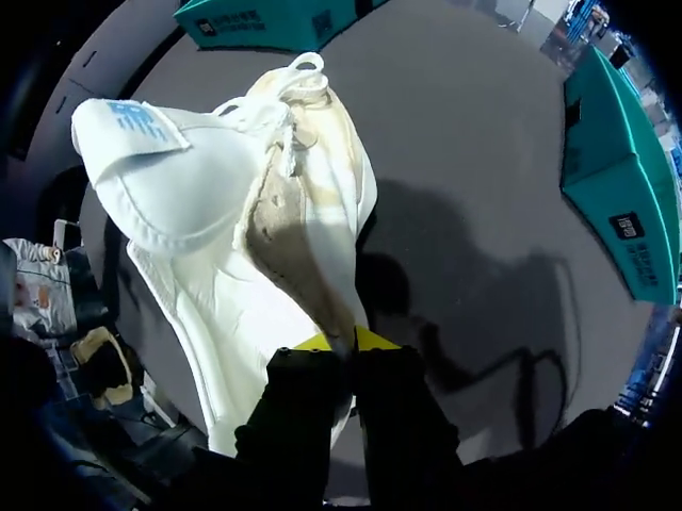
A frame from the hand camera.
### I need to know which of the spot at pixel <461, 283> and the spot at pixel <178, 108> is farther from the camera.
The spot at pixel <178, 108>.

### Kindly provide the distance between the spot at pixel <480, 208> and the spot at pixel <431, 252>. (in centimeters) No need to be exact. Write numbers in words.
Seven centimetres.

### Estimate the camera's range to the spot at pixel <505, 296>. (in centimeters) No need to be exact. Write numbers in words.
Nineteen centimetres.

